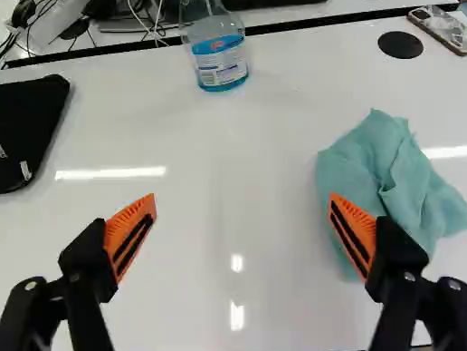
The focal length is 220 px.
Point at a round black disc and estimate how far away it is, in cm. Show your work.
Location: (398, 44)
Opposite edges: (378, 44), (422, 44)
Span in pixels = 422 - 378 = 44 px
Physical span: about 9.0 cm
Depth = focal length * physical span / span in pixels = 220 * 9.0 / 44 = 45.0 cm
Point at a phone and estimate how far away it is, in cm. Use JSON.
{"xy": [459, 37], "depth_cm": 44.8}
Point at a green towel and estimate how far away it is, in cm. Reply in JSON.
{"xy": [376, 167], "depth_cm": 30.9}
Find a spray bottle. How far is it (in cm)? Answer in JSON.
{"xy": [211, 31], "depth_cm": 34.7}
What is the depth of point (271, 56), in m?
0.49
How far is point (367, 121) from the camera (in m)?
0.35
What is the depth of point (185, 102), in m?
0.45
